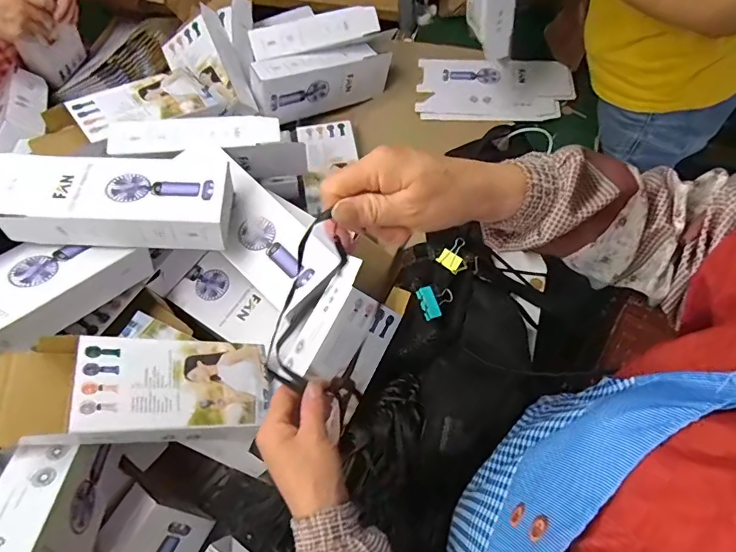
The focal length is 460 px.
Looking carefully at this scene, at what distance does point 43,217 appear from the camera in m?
0.469

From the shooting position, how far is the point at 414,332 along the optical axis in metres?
0.589

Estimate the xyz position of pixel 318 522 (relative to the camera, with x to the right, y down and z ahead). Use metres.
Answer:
(-0.037, 0.182, 0.338)

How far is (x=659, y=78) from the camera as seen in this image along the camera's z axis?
0.709m

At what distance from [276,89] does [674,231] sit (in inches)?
25.21

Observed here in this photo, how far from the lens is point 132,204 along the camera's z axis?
0.492 meters

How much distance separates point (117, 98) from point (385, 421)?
1.966ft

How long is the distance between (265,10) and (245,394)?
3.304 feet

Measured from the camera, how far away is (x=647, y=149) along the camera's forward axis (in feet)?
2.670

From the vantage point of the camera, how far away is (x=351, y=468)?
0.548 meters

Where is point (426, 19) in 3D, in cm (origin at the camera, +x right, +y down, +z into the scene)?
(12.7, -55.5, 99.2)

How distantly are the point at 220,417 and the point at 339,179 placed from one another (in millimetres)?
301

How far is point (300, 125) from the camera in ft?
2.716

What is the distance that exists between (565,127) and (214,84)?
0.631m

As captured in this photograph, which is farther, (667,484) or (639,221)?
(639,221)

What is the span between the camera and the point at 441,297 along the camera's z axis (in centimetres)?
57.5

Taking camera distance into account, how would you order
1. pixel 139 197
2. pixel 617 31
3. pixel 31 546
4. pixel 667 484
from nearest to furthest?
pixel 667 484 → pixel 31 546 → pixel 139 197 → pixel 617 31

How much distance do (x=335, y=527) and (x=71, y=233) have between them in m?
0.407

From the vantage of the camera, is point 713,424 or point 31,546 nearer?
point 713,424

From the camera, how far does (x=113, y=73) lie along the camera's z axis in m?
0.784

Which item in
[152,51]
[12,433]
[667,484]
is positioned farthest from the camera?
[152,51]

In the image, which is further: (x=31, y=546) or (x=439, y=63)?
(x=439, y=63)

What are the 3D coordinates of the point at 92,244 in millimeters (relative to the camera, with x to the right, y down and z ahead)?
(-306, -34, 508)
